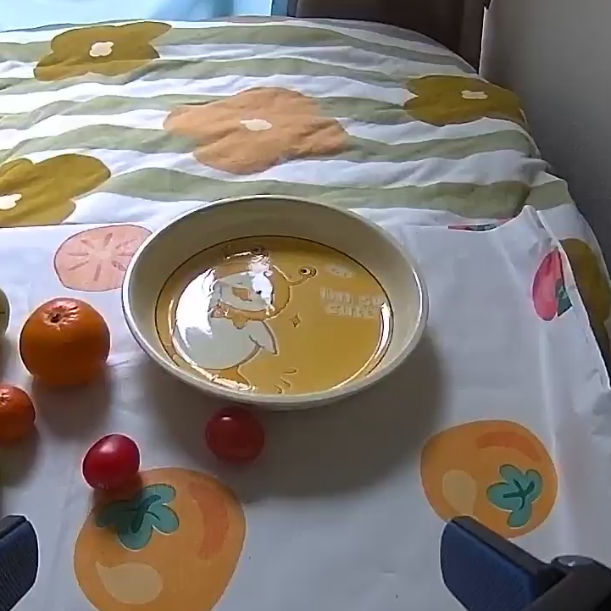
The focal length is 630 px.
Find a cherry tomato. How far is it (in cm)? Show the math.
Pixel: (232, 430)
Endpoints: (205, 434), (264, 434)
Size in pixels = 264 - 205 = 59 px
True size ≈ 3.3 cm
Depth = focal length * true size / size in pixels = 630 * 3.3 / 59 = 35.2 cm
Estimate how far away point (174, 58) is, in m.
1.120
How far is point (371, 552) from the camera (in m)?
0.321
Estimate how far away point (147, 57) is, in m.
1.130
